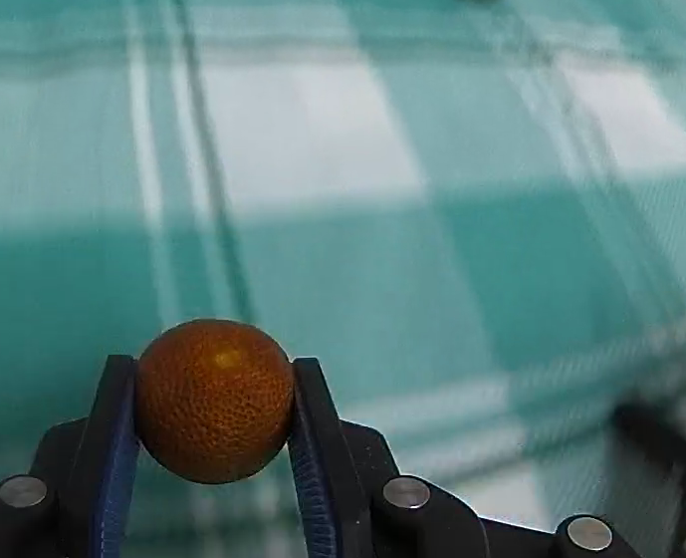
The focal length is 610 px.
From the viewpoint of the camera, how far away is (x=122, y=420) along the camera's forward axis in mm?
92

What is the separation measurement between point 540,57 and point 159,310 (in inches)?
8.98

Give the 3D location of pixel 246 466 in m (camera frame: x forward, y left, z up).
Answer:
(0.107, 0.016, -0.034)

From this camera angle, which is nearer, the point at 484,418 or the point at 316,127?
the point at 484,418

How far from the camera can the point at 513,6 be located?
309mm

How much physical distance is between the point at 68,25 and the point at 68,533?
220mm

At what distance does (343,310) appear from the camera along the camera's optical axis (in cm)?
18.9

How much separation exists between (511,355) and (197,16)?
18.5 centimetres

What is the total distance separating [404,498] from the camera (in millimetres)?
80

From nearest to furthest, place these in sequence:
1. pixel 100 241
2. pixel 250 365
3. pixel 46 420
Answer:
pixel 250 365 → pixel 46 420 → pixel 100 241

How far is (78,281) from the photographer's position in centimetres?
16.9

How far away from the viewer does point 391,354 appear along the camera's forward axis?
7.33 inches

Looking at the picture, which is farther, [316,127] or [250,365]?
[316,127]

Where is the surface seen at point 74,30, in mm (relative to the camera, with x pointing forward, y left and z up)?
(220, 108, 102)

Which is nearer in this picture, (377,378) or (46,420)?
(46,420)

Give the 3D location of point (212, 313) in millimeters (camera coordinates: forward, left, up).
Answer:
(177, 38, -10)

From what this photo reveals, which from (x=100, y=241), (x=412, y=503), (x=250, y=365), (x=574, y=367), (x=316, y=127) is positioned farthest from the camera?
(x=316, y=127)

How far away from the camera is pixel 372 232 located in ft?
0.678

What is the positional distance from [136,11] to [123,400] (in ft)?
0.648

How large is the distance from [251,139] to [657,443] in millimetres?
175

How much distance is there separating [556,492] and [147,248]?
14.9cm

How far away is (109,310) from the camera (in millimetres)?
168

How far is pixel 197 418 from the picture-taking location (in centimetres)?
10.2
